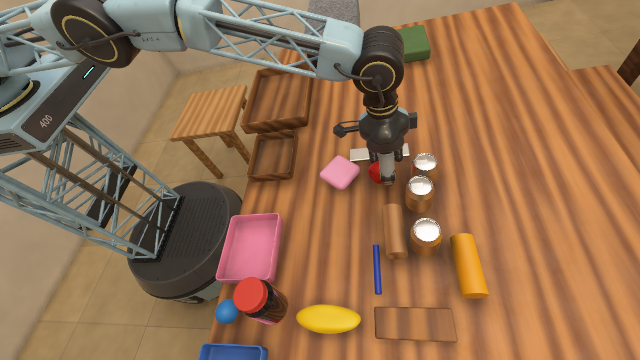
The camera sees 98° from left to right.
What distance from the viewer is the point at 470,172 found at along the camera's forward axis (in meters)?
0.66

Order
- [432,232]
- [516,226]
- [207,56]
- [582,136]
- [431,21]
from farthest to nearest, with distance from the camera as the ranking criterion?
[207,56] → [431,21] → [582,136] → [516,226] → [432,232]

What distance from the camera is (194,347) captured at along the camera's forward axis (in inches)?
51.32

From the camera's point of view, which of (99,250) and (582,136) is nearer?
(582,136)

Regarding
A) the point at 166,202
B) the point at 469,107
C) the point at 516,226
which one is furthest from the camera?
the point at 166,202

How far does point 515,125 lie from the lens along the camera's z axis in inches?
27.67

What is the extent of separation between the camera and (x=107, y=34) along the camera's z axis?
0.43 m

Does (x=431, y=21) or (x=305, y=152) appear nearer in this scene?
(x=305, y=152)

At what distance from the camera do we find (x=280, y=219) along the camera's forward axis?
683 mm

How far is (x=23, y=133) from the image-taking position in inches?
25.87

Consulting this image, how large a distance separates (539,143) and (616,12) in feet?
7.22

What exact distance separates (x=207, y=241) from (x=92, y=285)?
3.201 feet

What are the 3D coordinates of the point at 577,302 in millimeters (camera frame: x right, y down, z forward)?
(438, 208, 475)

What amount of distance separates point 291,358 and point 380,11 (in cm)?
249.3

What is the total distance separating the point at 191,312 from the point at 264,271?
103.3 cm

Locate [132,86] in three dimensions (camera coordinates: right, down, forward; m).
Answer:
(-1.572, -0.784, 2.339)

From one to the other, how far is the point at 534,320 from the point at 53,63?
0.99 meters

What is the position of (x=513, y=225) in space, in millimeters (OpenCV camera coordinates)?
(395, 93, 569)

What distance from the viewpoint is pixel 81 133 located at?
191.0 centimetres

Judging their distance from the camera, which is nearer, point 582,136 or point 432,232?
point 432,232

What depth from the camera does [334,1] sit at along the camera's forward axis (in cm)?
106.5

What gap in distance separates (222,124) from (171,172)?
33.06 inches

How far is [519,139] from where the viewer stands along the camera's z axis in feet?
2.22
